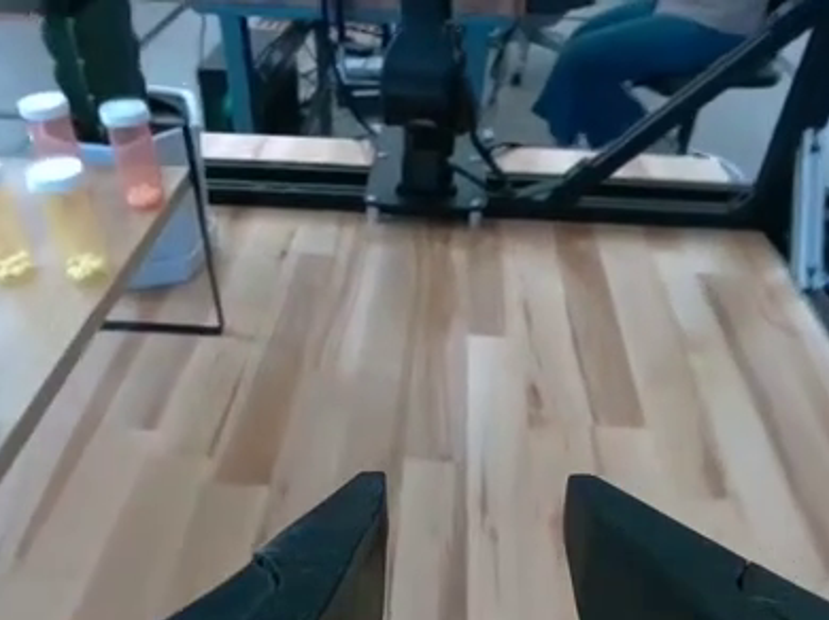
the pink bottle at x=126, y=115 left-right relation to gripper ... left
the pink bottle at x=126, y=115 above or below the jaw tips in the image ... above
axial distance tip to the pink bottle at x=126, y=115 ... 32.6 centimetres
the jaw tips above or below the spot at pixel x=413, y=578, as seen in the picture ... above
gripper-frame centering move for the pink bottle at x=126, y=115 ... left by 18.4 centimetres and up by 6.9 centimetres
